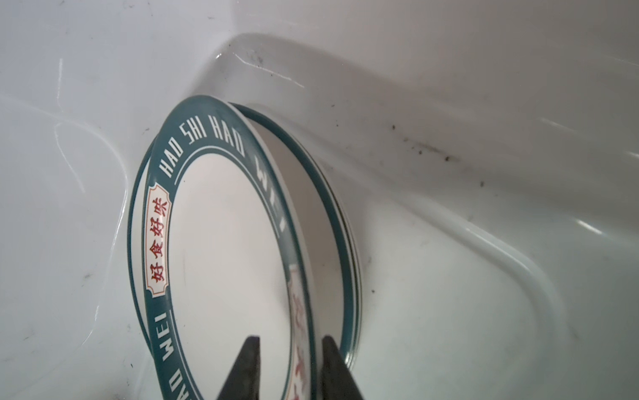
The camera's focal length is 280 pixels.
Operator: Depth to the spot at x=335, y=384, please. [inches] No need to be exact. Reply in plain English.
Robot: The spot at x=335, y=384 sits about 3 inches away.
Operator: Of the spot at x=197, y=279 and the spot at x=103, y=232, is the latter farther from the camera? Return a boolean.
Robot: true
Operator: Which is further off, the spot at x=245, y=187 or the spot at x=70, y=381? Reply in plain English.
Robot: My answer is the spot at x=70, y=381.
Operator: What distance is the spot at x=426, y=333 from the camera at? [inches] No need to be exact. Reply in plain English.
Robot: 5 inches or so.
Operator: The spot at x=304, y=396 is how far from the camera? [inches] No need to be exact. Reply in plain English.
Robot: Its depth is about 3 inches.
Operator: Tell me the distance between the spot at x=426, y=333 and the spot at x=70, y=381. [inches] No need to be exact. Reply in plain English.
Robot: Looks like 11 inches.
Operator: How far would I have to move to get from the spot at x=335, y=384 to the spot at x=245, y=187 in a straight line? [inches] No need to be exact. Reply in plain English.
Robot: 3 inches or so.
